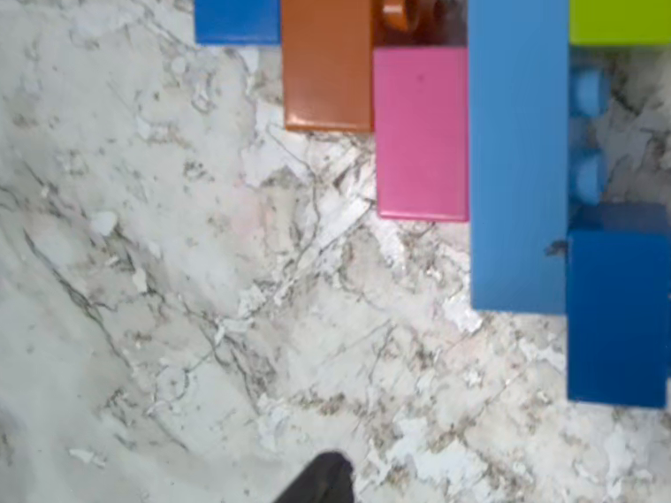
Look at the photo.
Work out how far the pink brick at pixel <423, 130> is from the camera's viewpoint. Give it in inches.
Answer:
4.4
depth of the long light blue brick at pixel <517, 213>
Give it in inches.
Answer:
4.2
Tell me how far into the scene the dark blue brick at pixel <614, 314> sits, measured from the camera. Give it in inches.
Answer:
4.0
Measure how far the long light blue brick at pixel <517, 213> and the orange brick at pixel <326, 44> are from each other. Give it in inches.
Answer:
1.9
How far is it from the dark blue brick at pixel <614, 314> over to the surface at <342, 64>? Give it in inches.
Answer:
2.7
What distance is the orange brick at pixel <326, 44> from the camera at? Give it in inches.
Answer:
4.6
